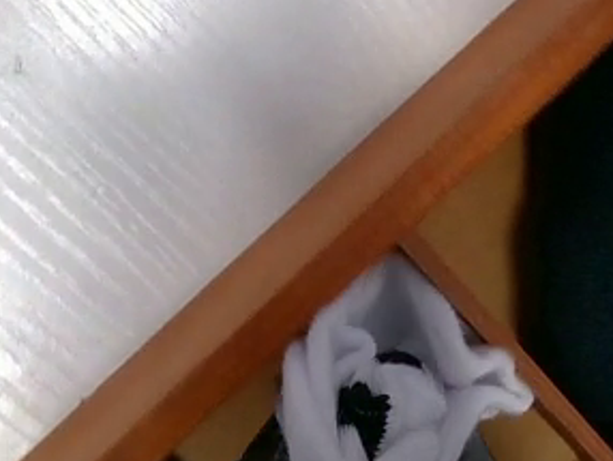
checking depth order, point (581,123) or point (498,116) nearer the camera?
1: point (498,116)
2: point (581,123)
1
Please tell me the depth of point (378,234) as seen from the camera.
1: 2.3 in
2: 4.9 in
2
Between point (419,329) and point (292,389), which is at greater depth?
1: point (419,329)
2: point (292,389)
1
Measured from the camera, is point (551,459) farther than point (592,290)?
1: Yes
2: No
1
